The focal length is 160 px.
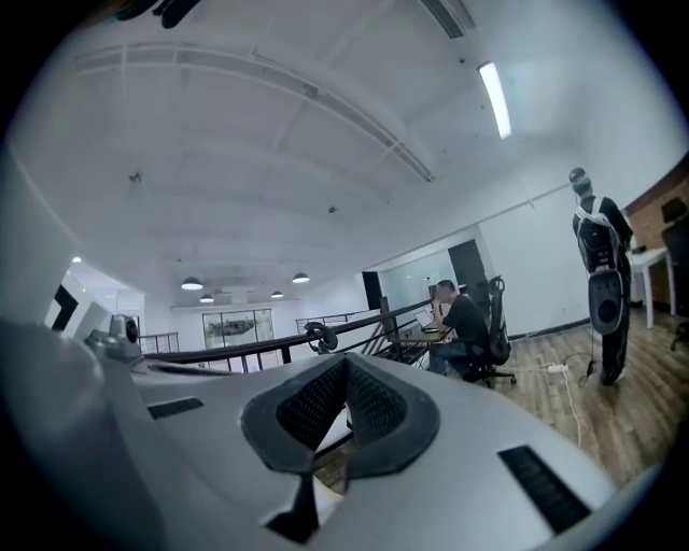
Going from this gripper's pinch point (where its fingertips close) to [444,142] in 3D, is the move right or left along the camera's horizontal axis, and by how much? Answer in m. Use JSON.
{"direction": "right", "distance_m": 1.614}

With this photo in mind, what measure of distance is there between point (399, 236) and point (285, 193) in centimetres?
267.5

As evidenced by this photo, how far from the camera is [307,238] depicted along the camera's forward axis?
4616 mm

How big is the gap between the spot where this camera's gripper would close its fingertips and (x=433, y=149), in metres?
3.349

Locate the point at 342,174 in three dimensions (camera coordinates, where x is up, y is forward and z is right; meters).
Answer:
(1.827, 2.773, -0.096)

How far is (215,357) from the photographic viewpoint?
795 millimetres

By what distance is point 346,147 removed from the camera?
7.290ft

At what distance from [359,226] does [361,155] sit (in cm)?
227.9

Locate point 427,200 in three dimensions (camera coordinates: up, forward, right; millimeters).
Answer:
(1565, 3170, 1743)

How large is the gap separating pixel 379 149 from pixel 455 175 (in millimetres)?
1759

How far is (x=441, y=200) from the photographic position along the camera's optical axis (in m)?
2.964

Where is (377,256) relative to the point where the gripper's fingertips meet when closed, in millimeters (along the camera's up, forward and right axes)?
(458, 4029, 764)

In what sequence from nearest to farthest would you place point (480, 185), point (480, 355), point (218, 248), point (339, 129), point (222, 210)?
point (480, 355), point (339, 129), point (480, 185), point (222, 210), point (218, 248)

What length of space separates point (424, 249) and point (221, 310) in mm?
6977

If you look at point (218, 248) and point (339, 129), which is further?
point (218, 248)

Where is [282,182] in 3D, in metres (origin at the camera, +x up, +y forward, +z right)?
(1.662, 2.656, -1.207)

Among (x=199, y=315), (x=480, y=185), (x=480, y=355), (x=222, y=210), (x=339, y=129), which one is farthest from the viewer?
(x=199, y=315)

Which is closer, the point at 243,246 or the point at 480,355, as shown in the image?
the point at 480,355

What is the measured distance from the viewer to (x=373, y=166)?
264.3 centimetres

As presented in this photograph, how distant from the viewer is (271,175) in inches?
96.93

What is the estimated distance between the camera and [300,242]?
4740 mm

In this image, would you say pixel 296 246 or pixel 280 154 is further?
pixel 296 246

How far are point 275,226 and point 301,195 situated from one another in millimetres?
1220

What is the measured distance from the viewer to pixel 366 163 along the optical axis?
2562 millimetres

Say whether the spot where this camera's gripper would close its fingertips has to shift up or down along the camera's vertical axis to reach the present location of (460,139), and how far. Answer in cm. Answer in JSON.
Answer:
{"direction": "up", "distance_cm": 229.5}

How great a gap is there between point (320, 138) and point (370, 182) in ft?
4.493

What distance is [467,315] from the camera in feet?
4.668
